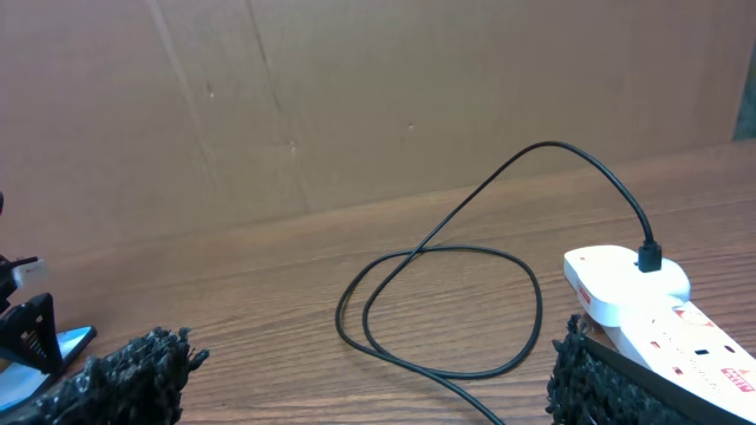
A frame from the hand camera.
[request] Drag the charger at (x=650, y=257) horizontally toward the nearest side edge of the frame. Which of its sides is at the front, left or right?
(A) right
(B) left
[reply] A
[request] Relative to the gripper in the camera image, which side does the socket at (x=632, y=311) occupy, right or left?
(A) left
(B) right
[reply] B
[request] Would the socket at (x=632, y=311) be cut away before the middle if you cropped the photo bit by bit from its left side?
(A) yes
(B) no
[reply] B
